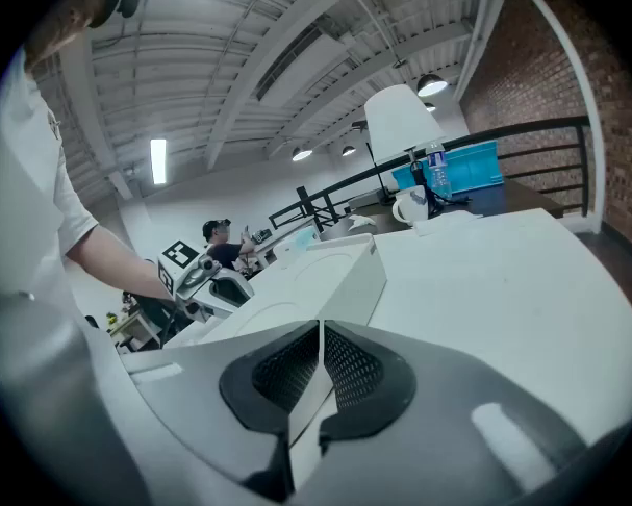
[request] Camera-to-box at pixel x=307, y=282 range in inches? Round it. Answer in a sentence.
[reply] I'd estimate 7 inches.
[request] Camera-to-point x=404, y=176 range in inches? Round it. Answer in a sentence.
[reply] I'd estimate 22 inches.
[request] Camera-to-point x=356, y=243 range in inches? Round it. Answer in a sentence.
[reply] I'd estimate 9 inches.
